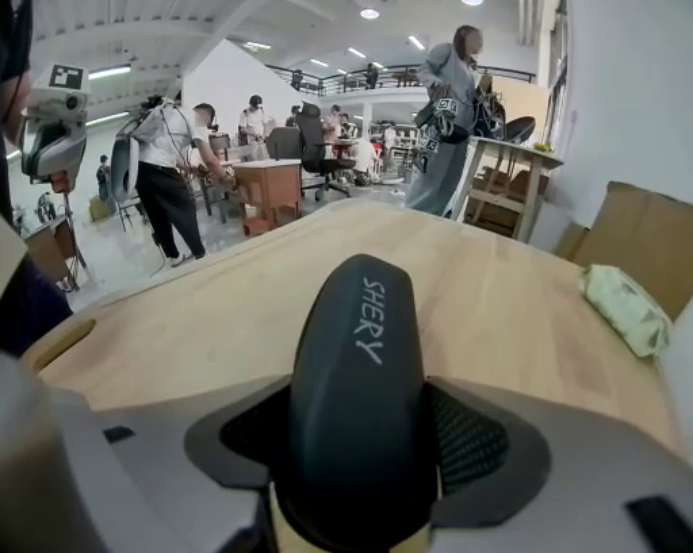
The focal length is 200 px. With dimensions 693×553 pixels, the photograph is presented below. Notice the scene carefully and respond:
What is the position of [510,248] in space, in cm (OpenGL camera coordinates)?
(33.8, 5.9, -34.5)

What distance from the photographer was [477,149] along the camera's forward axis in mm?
901

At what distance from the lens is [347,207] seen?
1.631ft

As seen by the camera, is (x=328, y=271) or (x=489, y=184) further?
(x=489, y=184)

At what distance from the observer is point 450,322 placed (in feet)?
0.596

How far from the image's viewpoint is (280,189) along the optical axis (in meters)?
1.682

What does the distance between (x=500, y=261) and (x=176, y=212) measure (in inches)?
67.16

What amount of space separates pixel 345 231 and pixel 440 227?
0.211 m

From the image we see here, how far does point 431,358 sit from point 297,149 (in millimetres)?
2465

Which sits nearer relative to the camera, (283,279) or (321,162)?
(283,279)

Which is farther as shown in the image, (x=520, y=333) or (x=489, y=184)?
(x=489, y=184)

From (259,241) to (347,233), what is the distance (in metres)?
0.149

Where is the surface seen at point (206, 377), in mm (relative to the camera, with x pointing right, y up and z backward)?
(-104, -74, -126)

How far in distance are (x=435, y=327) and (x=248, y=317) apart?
0.174 meters

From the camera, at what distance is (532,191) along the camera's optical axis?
781mm

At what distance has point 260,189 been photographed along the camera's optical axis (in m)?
1.612

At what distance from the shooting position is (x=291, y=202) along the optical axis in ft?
5.982

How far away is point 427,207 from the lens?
54.51 inches

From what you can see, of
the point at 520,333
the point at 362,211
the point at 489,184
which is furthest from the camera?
the point at 489,184

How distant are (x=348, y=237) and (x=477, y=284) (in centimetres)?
21.1

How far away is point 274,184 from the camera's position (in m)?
1.606

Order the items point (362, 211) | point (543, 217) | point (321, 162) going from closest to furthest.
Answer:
point (362, 211) < point (543, 217) < point (321, 162)

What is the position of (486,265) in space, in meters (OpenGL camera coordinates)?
(0.220, 0.017, -0.280)
